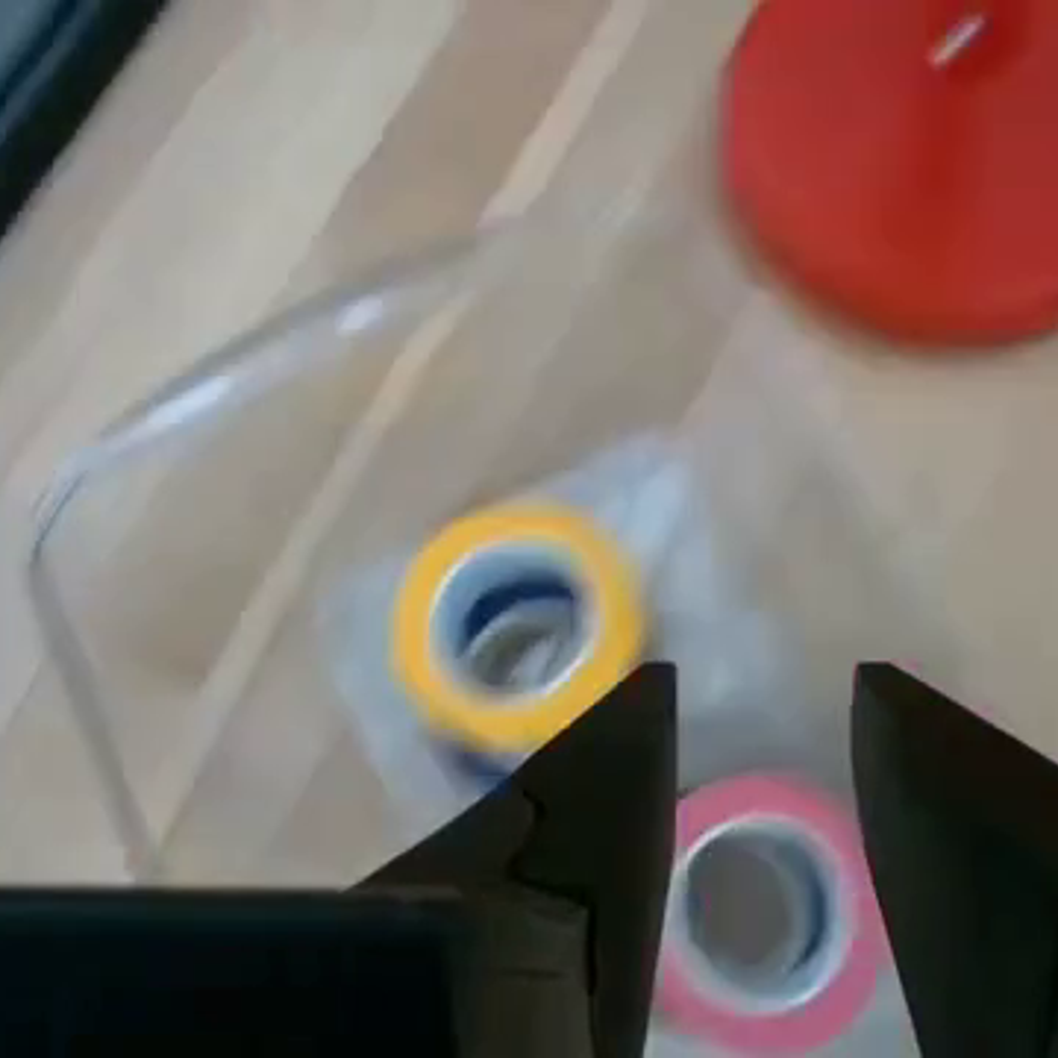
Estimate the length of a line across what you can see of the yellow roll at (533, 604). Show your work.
True size ≈ 6.4 cm
Endpoints: (412, 701), (612, 542)
Size in the image = sqrt((612 - 412)^2 + (701 - 542)^2) = 256 px
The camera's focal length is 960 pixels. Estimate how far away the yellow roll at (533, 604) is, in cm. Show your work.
Depth = focal length * true size / size in the image = 960 * 6.4 / 256 = 24.0 cm
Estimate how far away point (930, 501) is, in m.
0.297
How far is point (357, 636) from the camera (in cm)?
29.3
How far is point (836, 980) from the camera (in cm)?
21.9
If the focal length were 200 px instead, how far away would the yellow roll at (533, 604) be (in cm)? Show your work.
Depth = focal length * true size / size in the image = 200 * 6.4 / 256 = 5.0 cm
